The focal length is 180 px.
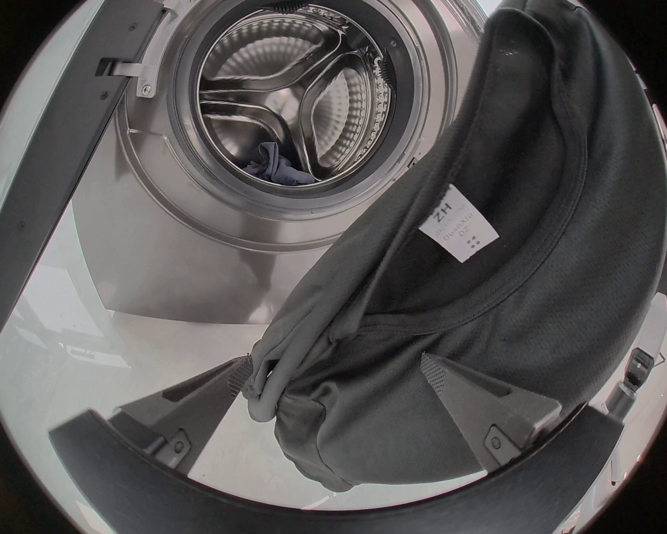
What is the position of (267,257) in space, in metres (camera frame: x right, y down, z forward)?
(-0.108, -0.014, 0.288)

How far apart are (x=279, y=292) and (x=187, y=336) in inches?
8.83

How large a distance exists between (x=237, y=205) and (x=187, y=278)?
158 mm

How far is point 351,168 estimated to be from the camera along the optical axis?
1.004 feet

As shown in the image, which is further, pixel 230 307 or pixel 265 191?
pixel 230 307

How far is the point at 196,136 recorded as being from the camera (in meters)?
0.140

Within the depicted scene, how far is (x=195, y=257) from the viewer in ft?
0.766

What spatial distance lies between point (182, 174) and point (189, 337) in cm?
31.6

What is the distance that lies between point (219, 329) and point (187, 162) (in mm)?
336

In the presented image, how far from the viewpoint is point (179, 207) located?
0.184 m

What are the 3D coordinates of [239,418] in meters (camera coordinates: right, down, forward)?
(-0.171, 0.277, 0.243)

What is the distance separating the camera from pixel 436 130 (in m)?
0.227

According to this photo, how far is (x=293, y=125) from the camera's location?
0.378m

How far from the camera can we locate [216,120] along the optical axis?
309 millimetres

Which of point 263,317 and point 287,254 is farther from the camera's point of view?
point 263,317

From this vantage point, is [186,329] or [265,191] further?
[186,329]

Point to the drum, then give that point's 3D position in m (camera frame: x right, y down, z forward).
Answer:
[274,167], at (-0.100, -0.171, 0.277)

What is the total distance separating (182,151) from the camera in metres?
0.142
